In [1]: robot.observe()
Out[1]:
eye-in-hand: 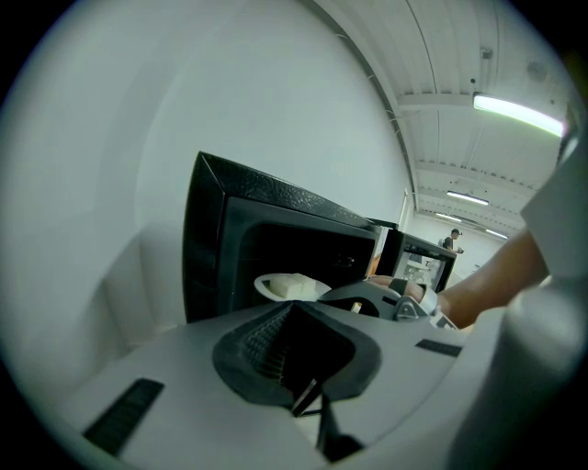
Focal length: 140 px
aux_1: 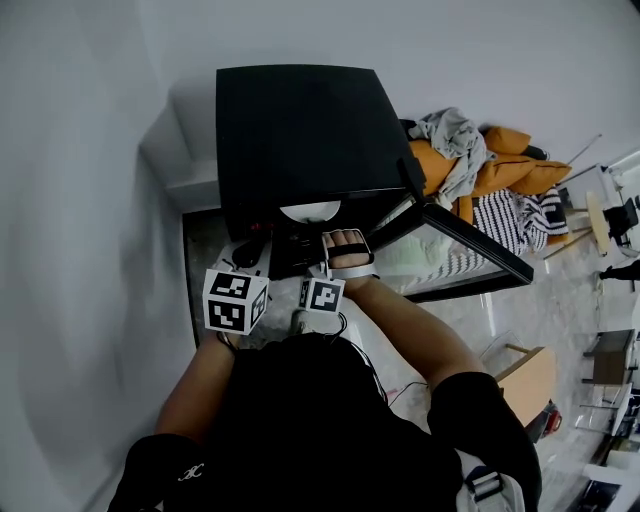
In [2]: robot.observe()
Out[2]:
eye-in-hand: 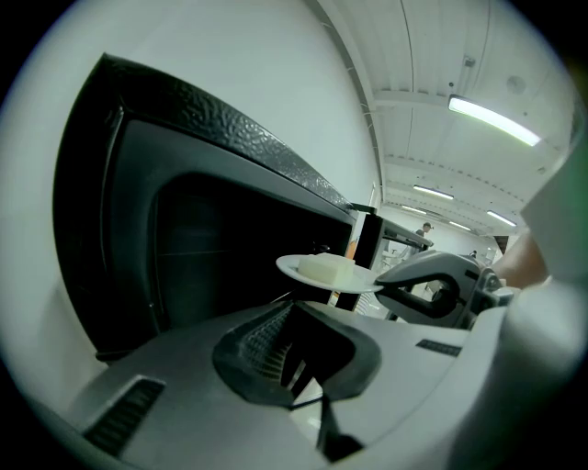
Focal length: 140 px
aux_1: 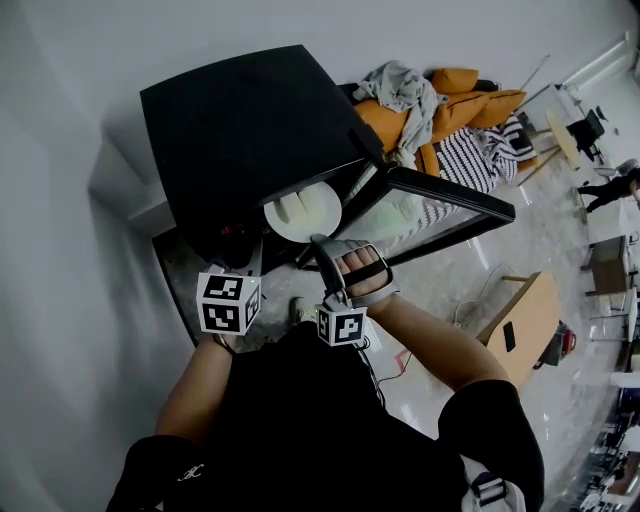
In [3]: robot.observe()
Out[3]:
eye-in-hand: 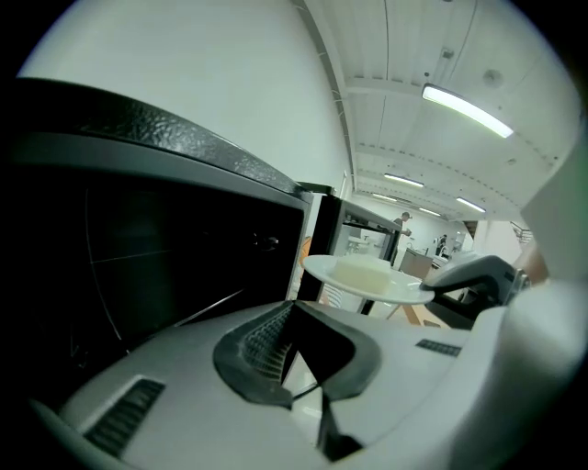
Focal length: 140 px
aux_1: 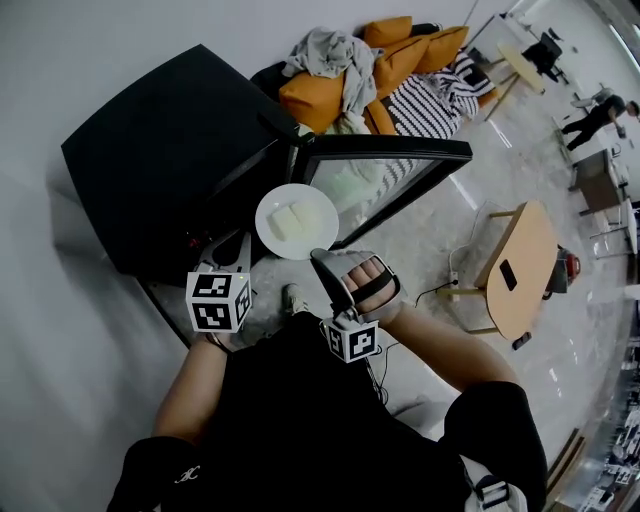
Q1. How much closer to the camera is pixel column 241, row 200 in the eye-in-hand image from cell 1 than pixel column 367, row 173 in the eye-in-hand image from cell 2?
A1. 221.7 cm

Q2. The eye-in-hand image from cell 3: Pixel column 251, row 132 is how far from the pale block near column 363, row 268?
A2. 78.0 cm

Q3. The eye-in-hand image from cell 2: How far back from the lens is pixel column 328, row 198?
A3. 14.4 cm

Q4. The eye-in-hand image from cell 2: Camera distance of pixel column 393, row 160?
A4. 254.4 cm

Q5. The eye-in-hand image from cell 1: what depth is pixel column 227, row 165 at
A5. 6.9 cm

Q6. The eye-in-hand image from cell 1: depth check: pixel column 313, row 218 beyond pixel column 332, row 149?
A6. no

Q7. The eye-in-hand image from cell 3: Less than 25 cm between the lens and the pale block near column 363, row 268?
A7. yes

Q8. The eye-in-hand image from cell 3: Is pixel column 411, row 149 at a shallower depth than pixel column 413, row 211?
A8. yes

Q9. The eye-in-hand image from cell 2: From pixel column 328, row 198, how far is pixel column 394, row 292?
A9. 12.4 cm

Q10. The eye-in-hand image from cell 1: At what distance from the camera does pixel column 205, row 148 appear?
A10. 37.2 cm

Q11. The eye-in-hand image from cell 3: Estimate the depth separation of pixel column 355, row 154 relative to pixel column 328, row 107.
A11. 167.8 cm

